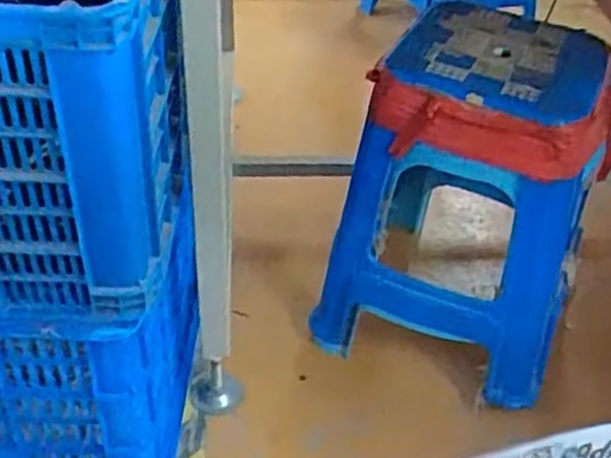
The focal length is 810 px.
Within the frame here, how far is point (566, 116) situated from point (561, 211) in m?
0.123

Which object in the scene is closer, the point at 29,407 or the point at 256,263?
the point at 29,407

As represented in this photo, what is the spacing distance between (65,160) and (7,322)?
0.749 ft

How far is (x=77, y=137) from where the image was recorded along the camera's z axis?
2.339ft

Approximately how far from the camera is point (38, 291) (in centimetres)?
83.3

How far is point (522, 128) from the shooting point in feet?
3.221

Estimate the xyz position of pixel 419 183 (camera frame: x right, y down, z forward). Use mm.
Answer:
(158, -62, 1113)

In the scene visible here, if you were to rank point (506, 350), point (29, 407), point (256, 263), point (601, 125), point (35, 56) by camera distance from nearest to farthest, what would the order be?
point (35, 56), point (29, 407), point (601, 125), point (506, 350), point (256, 263)

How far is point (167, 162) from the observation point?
0.905 meters

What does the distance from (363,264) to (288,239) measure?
0.334m

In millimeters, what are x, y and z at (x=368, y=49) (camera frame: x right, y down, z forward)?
(179, -509, 2276)

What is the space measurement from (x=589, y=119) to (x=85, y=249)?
643mm

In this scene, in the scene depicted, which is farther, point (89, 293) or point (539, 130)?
point (539, 130)

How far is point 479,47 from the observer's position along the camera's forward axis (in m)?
1.150

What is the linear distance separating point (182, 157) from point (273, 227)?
496mm

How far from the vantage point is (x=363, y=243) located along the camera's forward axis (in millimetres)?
1213

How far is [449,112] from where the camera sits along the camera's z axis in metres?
1.013

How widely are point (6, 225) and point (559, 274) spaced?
0.707 meters

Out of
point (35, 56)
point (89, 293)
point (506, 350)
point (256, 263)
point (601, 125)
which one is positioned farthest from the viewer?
point (256, 263)

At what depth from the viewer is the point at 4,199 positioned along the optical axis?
751 millimetres

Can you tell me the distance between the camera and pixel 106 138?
730mm

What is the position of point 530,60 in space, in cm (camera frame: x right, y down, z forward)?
(30.6, -22.9, 108.6)

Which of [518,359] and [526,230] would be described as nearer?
[526,230]
